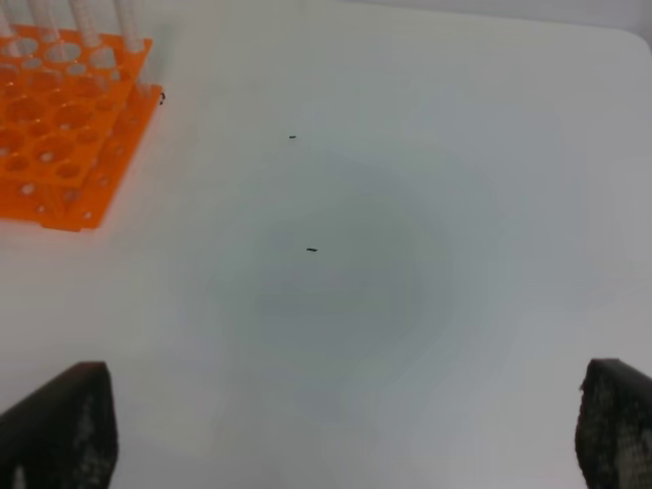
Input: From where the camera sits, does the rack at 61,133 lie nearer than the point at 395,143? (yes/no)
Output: Yes
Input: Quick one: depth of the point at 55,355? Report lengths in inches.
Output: 15.7
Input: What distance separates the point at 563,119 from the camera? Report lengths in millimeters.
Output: 558
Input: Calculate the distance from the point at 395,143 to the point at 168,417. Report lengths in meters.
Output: 0.292
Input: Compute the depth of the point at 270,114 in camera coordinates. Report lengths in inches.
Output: 21.8
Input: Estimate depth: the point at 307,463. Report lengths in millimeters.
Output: 361
